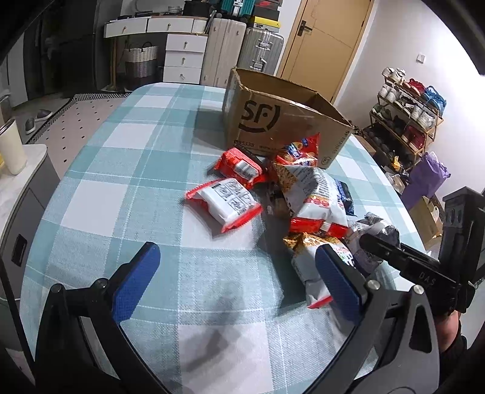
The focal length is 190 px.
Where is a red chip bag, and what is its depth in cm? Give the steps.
Position in the image: (233, 164)
Opposite edges: (221, 155), (260, 182)
Apparent size = sqrt((260 - 221)**2 + (182 - 155)**2) = 47 px
Physical size ~ 7.1 cm
Distance = focal length * physical size / apparent size = 190 * 7.1 / 47 = 28.7 cm
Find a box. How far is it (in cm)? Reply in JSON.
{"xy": [268, 112], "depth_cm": 29.2}
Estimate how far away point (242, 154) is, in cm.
29.0
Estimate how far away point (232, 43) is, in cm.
148.9
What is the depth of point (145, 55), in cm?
141.7
